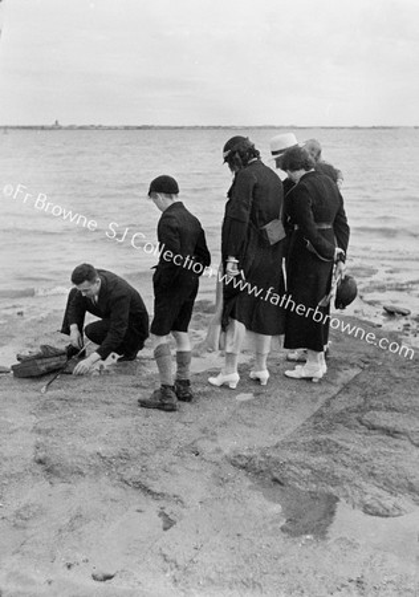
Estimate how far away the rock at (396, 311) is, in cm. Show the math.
Edge pixels: (383, 310), (410, 312)
Actual size ≈ 30.8 cm
Size in pixels = √((410 - 383)² + (312 - 310)²) = 27 px
Focal length ≈ 710 px
Distance from the camera = focal length × actual size / size in pixels = 710 × 30.8 / 27 = 809.9 cm
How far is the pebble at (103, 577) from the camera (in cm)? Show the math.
Edge pixels: (91, 574), (114, 577)
Actual size ≈ 9.8 cm
Size in pixels = √((114 - 91)² + (577 - 574)²) = 23 px
Distance from the camera = focal length × actual size / size in pixels = 710 × 9.8 / 23 = 302.5 cm
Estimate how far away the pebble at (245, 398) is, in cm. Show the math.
Edge pixels: (236, 398), (254, 396)
Actual size ≈ 13.0 cm
Size in pixels = √((254 - 236)² + (398 - 396)²) = 18 px
Distance from the camera = focal length × actual size / size in pixels = 710 × 13.0 / 18 = 512.8 cm
